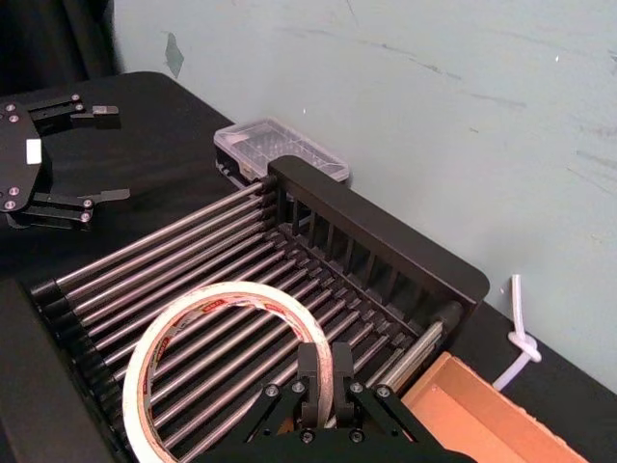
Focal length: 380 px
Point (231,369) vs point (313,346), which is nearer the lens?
point (313,346)
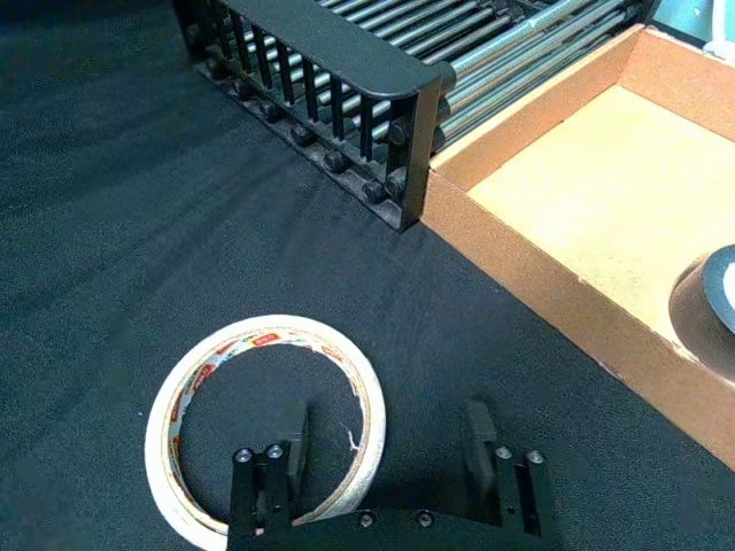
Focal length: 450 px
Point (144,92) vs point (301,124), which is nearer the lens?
point (301,124)
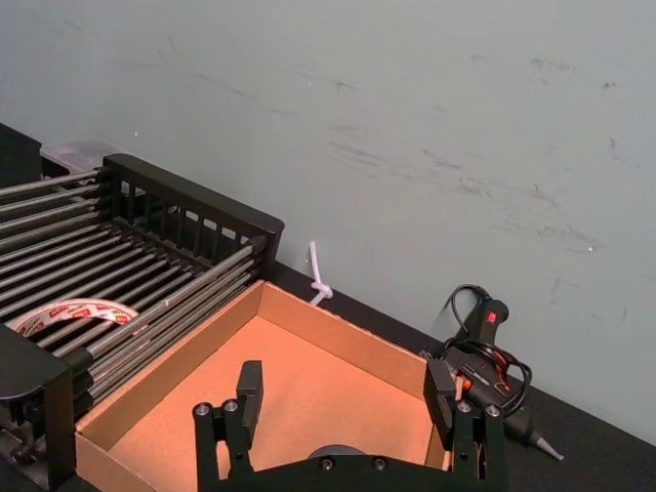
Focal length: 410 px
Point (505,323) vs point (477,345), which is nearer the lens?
point (477,345)
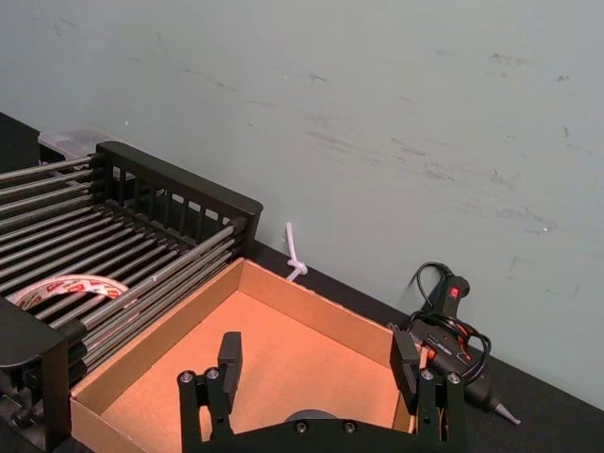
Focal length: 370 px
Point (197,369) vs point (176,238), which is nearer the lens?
point (197,369)
